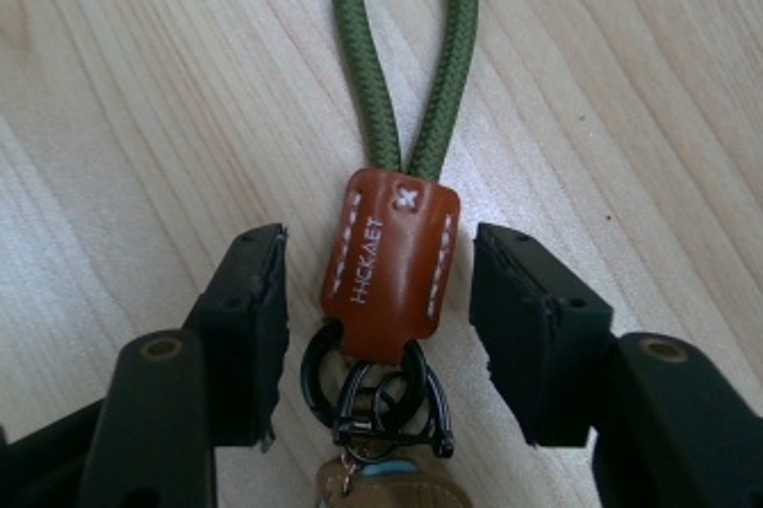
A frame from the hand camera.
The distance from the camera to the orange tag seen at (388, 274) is 10.2cm.
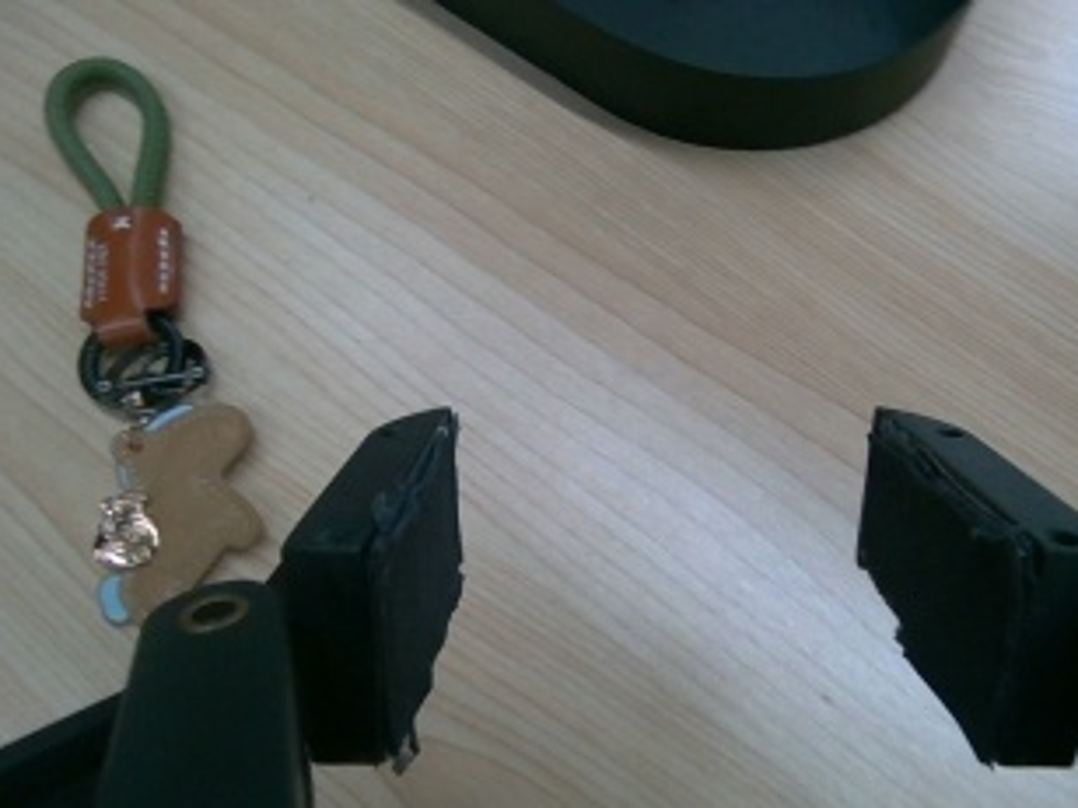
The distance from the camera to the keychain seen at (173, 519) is 18.7cm.
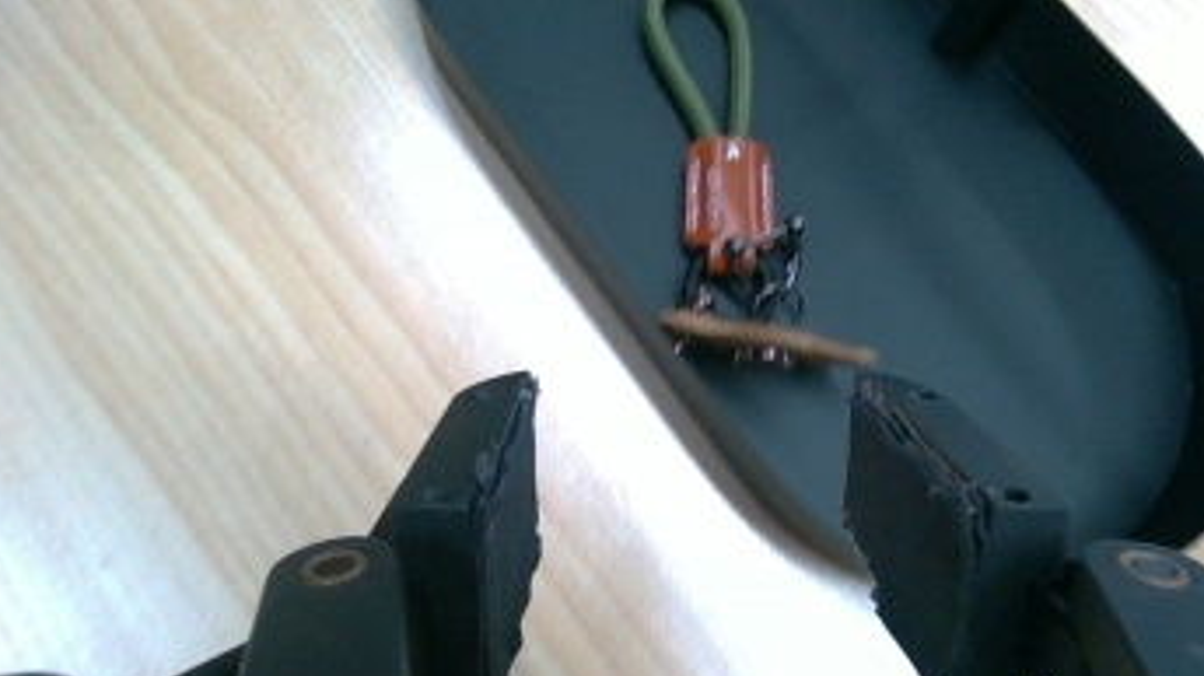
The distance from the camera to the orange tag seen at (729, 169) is 22.2cm.
